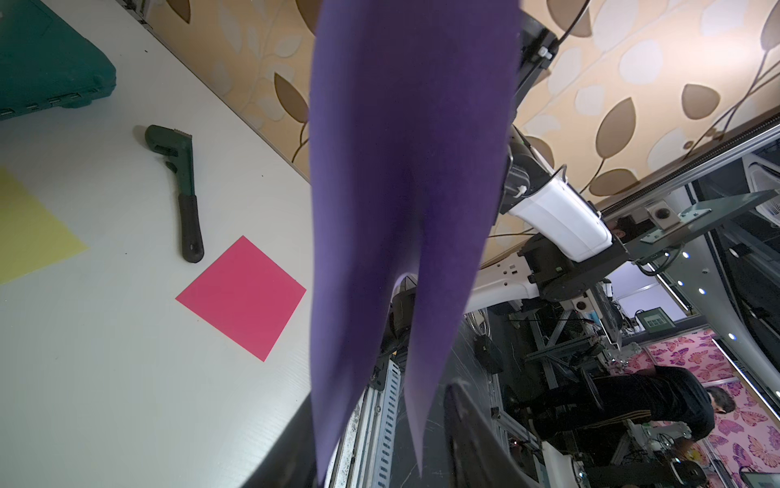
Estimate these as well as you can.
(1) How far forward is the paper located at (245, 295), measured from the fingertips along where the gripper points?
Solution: About 287 millimeters along the axis.
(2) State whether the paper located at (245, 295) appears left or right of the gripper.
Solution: Easy: left.
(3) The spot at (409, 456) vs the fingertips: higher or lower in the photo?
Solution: In the photo, the spot at (409, 456) appears lower than the fingertips.
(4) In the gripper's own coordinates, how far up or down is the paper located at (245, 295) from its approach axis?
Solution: It's 175 millimeters down.
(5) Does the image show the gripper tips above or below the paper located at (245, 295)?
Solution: In the image, the gripper tips are below the paper located at (245, 295).
